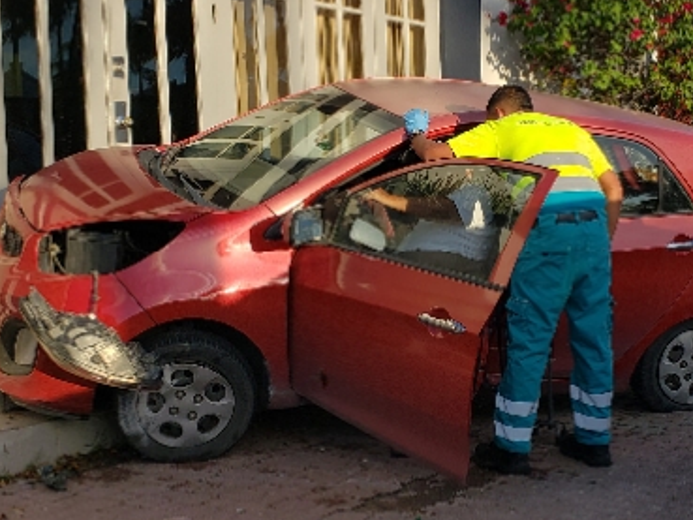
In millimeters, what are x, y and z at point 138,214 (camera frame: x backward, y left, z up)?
(-5533, 910, 198)

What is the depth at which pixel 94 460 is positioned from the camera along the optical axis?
230 inches

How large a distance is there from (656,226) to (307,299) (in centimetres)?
195

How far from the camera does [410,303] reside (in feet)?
16.9

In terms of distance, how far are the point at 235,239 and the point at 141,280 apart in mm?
462

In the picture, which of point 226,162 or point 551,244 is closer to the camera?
point 551,244

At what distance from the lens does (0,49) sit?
297 inches

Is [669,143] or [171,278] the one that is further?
[669,143]

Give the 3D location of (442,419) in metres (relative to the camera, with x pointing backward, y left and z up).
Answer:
(-5.06, -0.39, -0.65)

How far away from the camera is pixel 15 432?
18.4 feet

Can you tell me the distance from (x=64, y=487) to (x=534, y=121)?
261 cm

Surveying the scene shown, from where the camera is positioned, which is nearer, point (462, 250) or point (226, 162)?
point (462, 250)

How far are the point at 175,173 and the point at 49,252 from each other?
0.93 m

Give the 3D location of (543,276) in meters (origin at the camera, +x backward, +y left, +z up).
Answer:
(-5.34, -0.86, -0.07)

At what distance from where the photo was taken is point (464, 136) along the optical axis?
564 centimetres

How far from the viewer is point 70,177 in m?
6.09

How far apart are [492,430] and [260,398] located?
1288 millimetres

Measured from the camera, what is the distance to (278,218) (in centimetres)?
570

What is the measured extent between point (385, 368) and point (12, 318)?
5.57 ft

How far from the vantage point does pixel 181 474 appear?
5576 mm

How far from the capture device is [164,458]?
5.64 meters
